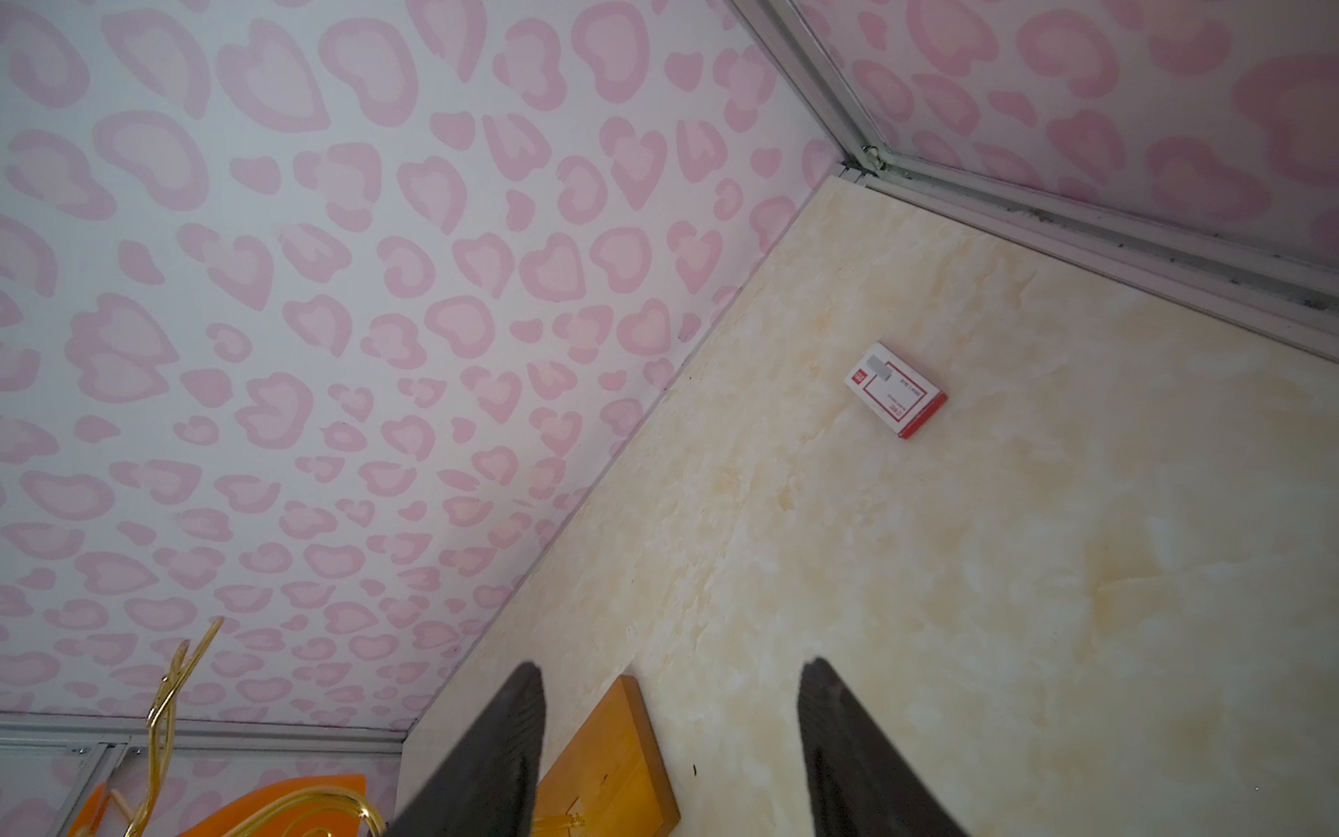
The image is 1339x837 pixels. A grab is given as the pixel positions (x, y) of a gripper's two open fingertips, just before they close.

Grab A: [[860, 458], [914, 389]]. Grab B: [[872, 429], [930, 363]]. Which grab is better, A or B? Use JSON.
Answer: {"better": "B", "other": "finger_hits_object"}

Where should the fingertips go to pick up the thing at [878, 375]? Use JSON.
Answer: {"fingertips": [[864, 421], [925, 359]]}

